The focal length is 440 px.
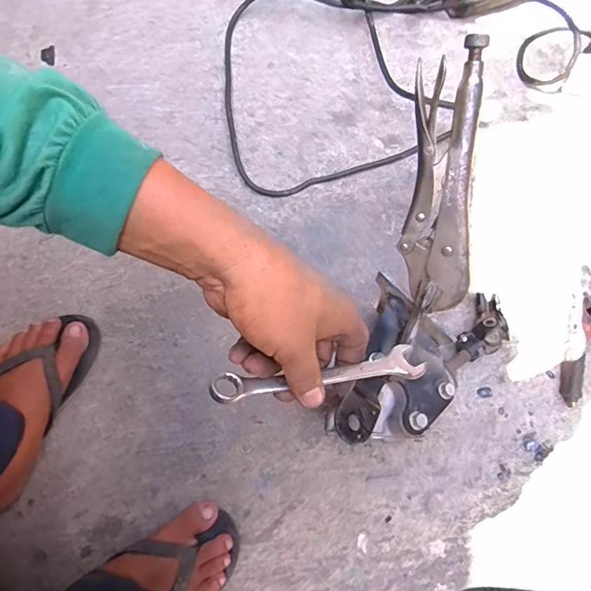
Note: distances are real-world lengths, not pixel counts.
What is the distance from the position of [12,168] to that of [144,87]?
538mm

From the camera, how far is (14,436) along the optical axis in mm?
474

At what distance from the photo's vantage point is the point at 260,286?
248 mm

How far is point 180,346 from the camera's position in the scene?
1.932 feet

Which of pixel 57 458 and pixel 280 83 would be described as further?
pixel 280 83

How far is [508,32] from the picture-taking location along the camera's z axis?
72.4 cm

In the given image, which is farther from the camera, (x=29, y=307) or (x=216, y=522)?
(x=29, y=307)

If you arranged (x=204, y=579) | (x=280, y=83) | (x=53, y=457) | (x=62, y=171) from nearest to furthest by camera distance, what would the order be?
(x=62, y=171)
(x=204, y=579)
(x=53, y=457)
(x=280, y=83)

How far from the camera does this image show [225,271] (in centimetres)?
24.9

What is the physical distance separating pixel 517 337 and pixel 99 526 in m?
0.58

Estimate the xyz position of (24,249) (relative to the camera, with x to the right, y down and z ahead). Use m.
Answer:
(-0.374, -0.063, 0.615)

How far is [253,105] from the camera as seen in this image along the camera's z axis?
0.68 meters

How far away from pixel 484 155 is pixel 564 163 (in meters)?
0.13

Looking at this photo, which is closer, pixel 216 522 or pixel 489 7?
pixel 216 522

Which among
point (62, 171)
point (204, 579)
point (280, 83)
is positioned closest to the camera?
point (62, 171)

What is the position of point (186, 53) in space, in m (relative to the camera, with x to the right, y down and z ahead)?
(-0.170, -0.379, 0.696)

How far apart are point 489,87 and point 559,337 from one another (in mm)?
399

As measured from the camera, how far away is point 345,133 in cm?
66.9

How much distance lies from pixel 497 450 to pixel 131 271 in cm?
53.8

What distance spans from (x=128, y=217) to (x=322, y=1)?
0.66 meters

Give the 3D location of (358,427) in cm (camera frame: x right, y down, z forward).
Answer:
(5.7, 12.0, 40.6)

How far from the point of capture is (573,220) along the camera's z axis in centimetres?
65.5

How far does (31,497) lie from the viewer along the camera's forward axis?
54.9cm
